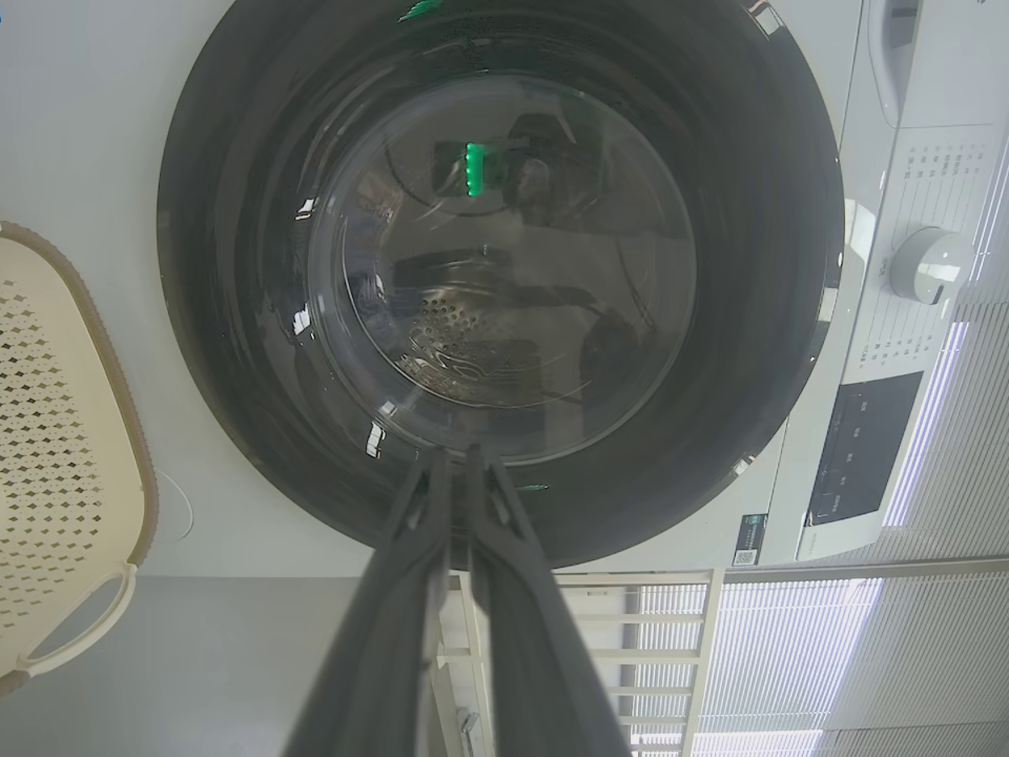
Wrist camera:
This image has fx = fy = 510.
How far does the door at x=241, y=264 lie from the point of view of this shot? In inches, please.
14.7 in
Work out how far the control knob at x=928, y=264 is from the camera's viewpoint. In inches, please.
15.8 in
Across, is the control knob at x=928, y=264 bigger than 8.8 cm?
no
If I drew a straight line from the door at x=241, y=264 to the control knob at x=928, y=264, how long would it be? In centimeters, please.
54.1 cm
